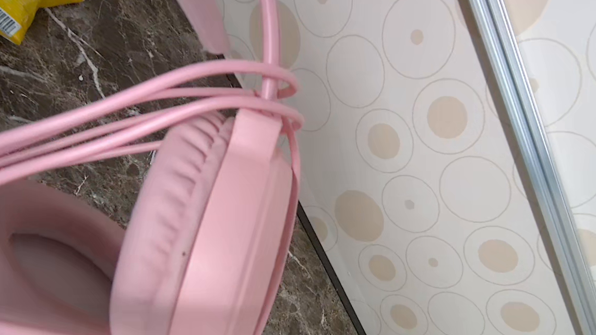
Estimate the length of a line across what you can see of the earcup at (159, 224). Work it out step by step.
Physical span ≈ 2.4 cm
Opposite edges: (131, 216), (196, 236)
Span in pixels = sqrt((196 - 131)^2 + (236 - 216)^2) = 68 px
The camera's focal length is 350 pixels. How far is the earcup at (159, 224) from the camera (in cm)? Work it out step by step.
Distance from the camera = focal length * physical span / span in pixels = 350 * 2.4 / 68 = 12.4 cm
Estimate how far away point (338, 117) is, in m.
0.602
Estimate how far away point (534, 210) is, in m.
0.499
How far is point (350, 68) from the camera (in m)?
0.551
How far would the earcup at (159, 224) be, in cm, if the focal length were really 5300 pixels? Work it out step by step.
Distance from the camera = focal length * physical span / span in pixels = 5300 * 2.4 / 68 = 187.1 cm
